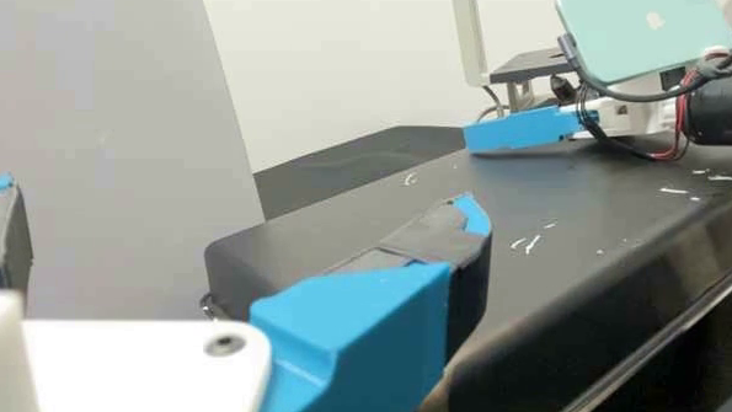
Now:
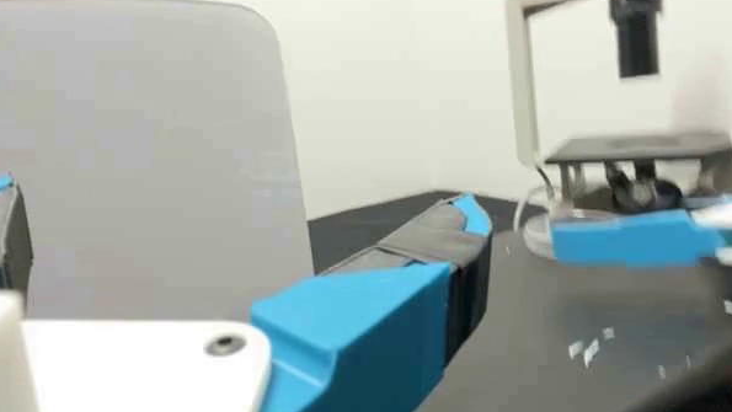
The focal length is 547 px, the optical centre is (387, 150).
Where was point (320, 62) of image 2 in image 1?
[256, 0]
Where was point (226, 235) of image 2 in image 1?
[158, 177]
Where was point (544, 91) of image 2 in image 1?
[489, 12]
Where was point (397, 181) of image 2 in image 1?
[351, 119]
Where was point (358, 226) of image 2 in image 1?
[314, 167]
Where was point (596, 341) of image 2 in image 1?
[538, 234]
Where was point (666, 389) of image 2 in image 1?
[604, 269]
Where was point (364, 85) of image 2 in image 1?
[306, 22]
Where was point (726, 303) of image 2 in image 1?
[663, 186]
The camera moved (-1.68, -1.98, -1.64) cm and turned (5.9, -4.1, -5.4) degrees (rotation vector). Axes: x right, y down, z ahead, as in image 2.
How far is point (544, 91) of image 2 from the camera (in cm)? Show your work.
Same point in image 1: (489, 12)
Lens distortion: small
Without the rotation = (489, 12) rotated by (-5.9, 4.1, 5.4) degrees = (538, 81)
Parallax in y = 81 − 91 = -10 px
Pixels from centre = 81 − 150 = -69 px
Depth = (focal length × move down − pixels from centre × move ahead) / parallax = (547 × (-1.98) − (-69) × (-1.64)) / (-10) = (-1083.06 − 113.16) / (-10) = -1196.22 / (-10) = 119.6 cm
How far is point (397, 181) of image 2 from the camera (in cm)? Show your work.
Same point in image 1: (351, 119)
Lens distortion: small
Without the rotation = (351, 119) rotated by (-5.9, 4.1, 5.4) degrees = (391, 174)
Parallax in y = 174 − 181 = -7 px, too small to triangulate
Estimated depth ≈ 141.8 cm
